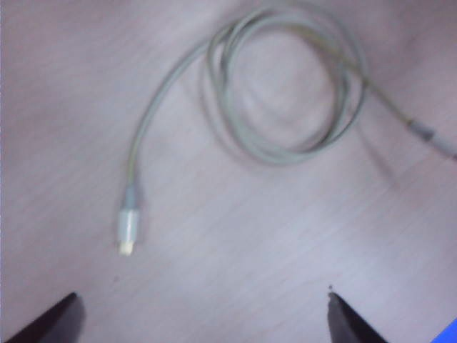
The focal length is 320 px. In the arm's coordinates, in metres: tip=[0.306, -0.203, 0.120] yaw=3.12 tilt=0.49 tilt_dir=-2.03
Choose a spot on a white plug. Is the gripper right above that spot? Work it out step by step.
White plug: at (129, 229)
Spot straight below the gripper: (182, 228)
Error right in the image ≈ -0.028 m
Error up in the image ≈ 0.001 m
Image right, in the arm's axes = (cos(yaw), sin(yaw)) = (cos(3.12), sin(3.12)) = (-1.000, 0.022)
Image up, in the arm's axes = (-sin(yaw), cos(yaw)) = (-0.022, -1.000)
Move = error right · image right + error up · image up = -0.028 · (-1.000, 0.022) + 0.001 · (-0.022, -1.000) = (0.028, -0.002) m
Goal = tip + move = (0.306, -0.203) + (0.028, -0.002) = (0.334, -0.205) m
Length of the move = √(0.028² + (-0.002)²) = 0.028 m
Lined up (within 0.02 m)? 0.028 ≥ 0.02, so no
